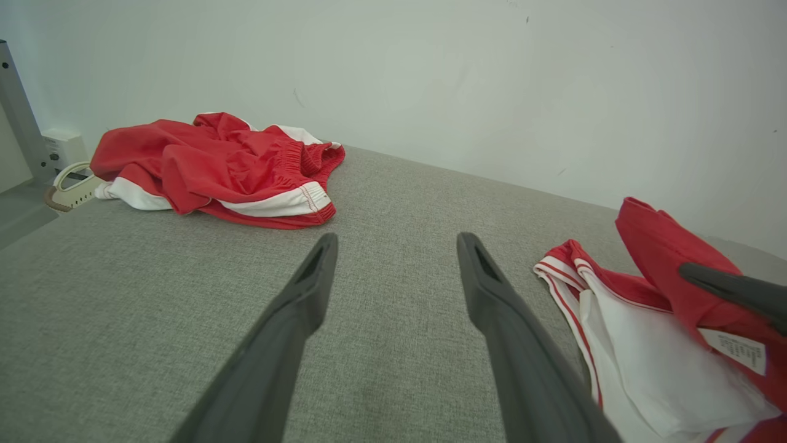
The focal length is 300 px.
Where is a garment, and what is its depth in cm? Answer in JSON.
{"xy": [219, 168], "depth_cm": 24.8}
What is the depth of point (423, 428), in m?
0.15
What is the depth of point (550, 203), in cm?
40.6
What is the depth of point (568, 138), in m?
0.58
